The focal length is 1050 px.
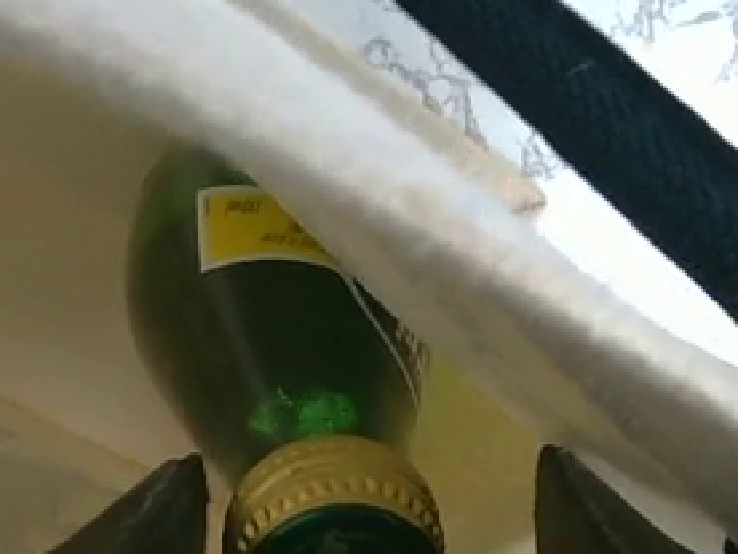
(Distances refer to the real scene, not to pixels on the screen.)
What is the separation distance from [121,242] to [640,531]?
209 millimetres

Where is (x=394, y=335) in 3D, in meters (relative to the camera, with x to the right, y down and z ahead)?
(0.004, 0.010, 0.176)

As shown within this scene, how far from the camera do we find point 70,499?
11.07 inches

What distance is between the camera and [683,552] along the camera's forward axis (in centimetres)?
10.1

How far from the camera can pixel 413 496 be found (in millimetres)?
130

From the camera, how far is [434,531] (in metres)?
0.128

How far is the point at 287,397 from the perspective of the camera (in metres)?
0.162

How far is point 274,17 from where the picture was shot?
28.1 centimetres

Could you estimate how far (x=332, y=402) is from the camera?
15.9 cm

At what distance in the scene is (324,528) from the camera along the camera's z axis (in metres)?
0.126

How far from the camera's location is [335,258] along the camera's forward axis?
0.180 meters

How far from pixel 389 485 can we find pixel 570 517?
0.082 feet

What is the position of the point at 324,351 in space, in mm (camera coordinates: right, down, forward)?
(-7, 12, 168)

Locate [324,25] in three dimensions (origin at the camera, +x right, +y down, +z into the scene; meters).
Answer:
(-0.012, -0.067, 0.288)
